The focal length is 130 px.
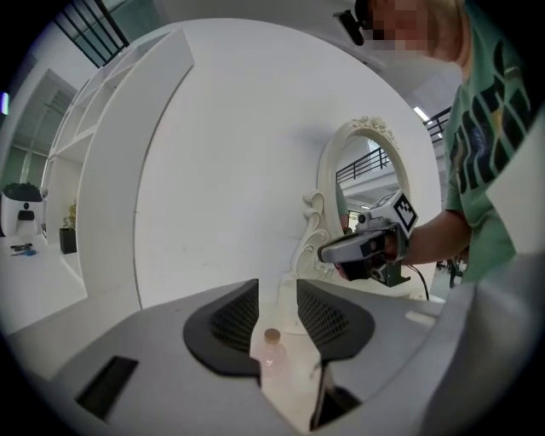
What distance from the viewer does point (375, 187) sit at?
10.386 ft

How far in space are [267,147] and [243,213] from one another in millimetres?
253

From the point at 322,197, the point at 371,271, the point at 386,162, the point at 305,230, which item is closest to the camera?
the point at 371,271

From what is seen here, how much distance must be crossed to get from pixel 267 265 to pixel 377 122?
79.8cm

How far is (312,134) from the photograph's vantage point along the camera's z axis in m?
0.448

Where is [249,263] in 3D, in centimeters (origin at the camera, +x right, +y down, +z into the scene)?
(-8.4, 16.1, 43.0)

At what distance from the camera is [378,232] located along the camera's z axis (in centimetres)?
17.3

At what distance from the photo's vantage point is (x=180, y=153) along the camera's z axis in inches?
15.99

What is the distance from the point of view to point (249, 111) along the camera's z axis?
42.7cm

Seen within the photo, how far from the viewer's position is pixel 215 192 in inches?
16.49

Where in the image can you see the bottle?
[271,348]

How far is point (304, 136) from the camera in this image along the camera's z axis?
1.461ft

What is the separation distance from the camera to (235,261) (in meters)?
0.425

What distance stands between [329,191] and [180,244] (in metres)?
0.560

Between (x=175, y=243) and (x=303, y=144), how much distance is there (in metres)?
0.608

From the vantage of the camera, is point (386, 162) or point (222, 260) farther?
point (386, 162)

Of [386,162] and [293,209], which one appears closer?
[293,209]

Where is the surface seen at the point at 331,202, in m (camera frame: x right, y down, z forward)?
(0.194, -0.052, 0.408)

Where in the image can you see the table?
(285, 396)
